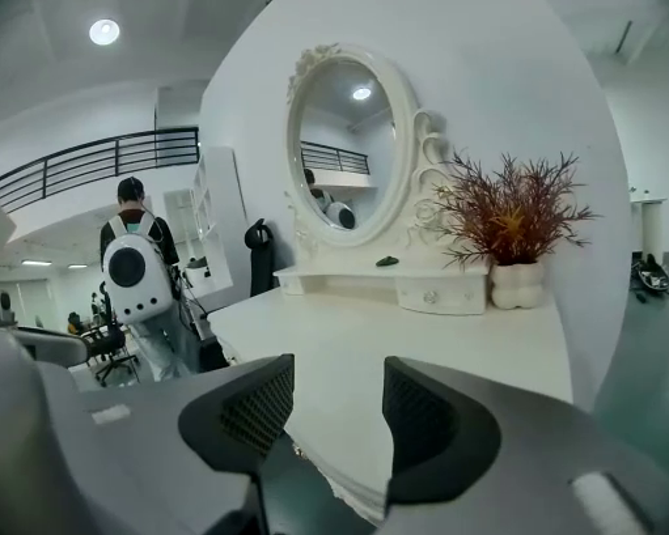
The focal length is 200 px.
(1) Is the distance from the camera to pixel (241, 224) smaller than the distance from the camera to pixel (303, 89)?
Options: No | Yes
Solution: No
(2) I'd like the distance from the camera to pixel (182, 215).
Options: 193.3 in | 327.4 in | 114.1 in
Solution: 114.1 in
(3) Can you tell if pixel (279, 126) is closer to the camera than pixel (176, 181)?
Options: No | Yes
Solution: Yes
(4) Given pixel (317, 169) and pixel (469, 131), return the one farther from the camera.
Options: pixel (317, 169) | pixel (469, 131)
Solution: pixel (317, 169)
